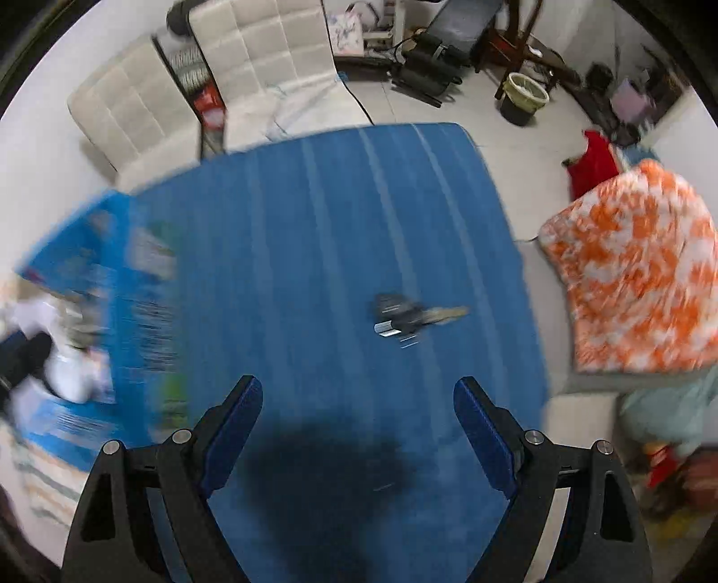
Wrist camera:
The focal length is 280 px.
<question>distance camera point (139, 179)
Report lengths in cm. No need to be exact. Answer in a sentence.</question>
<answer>The camera is separated from point (139, 179) by 67 centimeters.</answer>
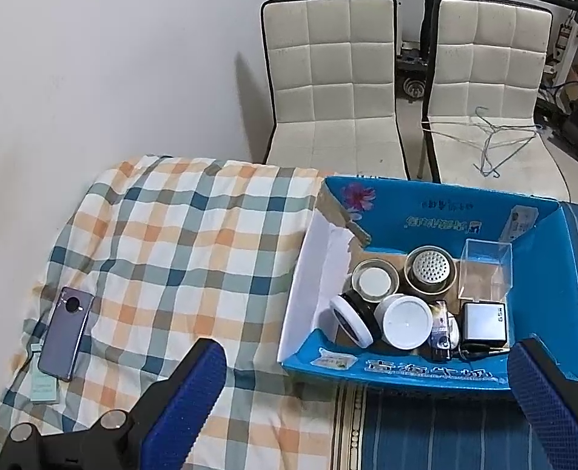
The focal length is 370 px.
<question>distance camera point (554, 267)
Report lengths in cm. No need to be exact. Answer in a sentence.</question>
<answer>The camera is separated from point (554, 267) by 38 centimeters.</answer>
